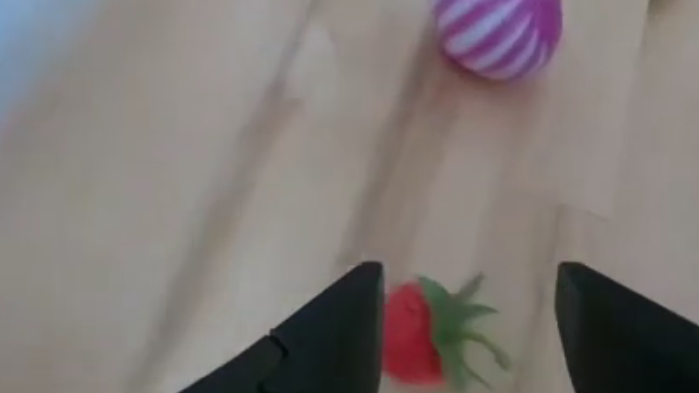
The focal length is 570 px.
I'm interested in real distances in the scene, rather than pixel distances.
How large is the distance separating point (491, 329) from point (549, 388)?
0.03 meters

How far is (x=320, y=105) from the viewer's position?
0.22 meters

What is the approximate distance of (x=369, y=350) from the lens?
0.09 meters

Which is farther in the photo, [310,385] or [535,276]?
[535,276]

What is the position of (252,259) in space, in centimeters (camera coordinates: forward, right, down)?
(19.6, -3.2, 2.1)

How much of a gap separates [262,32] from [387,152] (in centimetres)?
7.0

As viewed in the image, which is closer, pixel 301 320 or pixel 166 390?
pixel 301 320

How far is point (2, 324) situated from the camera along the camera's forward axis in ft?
0.61

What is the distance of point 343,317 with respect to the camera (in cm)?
8.1

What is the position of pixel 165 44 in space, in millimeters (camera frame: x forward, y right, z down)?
(224, -69, -58)

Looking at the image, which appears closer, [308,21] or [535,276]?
[535,276]

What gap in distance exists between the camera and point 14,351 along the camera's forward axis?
18.5 cm

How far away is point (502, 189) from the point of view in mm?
208

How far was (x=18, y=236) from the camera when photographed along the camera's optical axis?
197mm

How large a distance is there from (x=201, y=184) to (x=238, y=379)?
0.485ft

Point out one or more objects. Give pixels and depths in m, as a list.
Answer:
- red strawberry (427, 337): 0.168 m

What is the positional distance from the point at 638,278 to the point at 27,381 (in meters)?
0.20

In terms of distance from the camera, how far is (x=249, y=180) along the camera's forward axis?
8.12 inches
